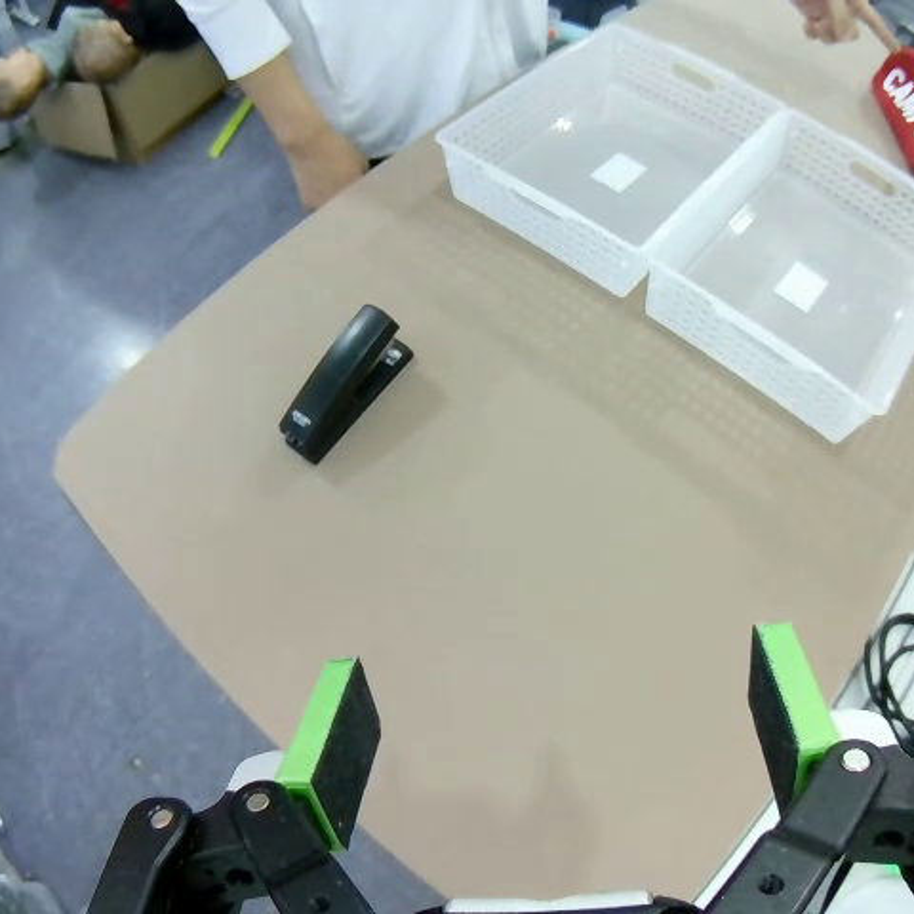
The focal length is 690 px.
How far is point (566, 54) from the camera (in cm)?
60.9
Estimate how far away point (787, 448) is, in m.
0.511
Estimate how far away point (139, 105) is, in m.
1.799
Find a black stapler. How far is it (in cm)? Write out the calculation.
Position in the image: (366, 357)
Edges: (292, 448), (394, 323)
Size in the image = sqrt((394 - 292)^2 + (448 - 323)^2) = 161 px
Actual size: about 11.7 cm
Depth = focal length * actual size / size in the image = 690 * 11.7 / 161 = 50.1 cm
